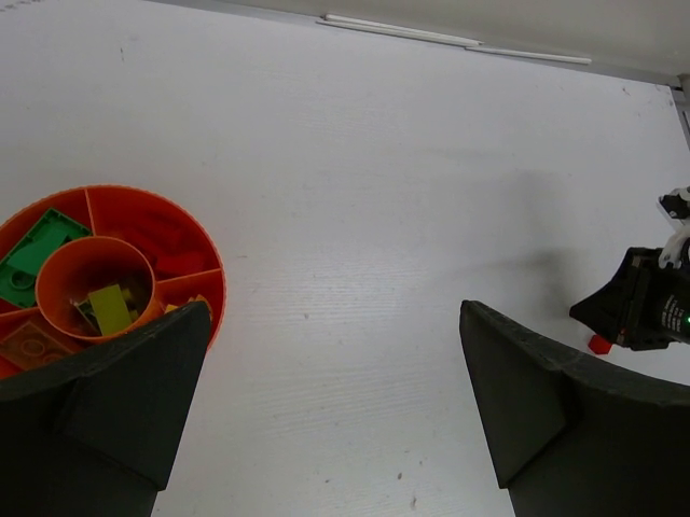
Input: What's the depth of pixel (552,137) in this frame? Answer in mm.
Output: Roughly 566 millimetres.
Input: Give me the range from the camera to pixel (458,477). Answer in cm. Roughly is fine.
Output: Roughly 41 centimetres from the viewpoint.
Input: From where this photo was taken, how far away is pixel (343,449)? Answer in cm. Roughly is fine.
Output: About 38 centimetres from the camera.
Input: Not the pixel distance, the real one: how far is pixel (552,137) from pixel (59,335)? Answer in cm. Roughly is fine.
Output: 59 centimetres or so.
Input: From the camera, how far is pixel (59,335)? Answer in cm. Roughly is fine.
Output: It's 26 centimetres away.
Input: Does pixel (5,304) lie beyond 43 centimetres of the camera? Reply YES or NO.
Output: NO.
